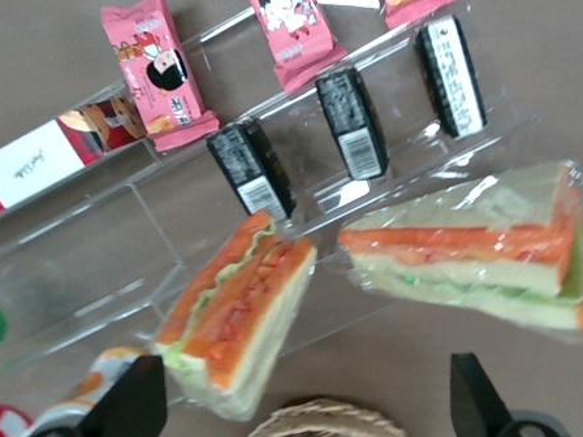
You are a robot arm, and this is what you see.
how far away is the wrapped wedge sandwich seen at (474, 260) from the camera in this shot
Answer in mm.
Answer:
243
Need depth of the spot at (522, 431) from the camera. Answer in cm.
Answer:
9.5
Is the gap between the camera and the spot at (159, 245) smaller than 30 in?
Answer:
Yep
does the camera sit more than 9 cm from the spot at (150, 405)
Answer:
Yep
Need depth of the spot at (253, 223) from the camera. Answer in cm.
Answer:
32.1
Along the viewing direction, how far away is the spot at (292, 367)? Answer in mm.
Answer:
536
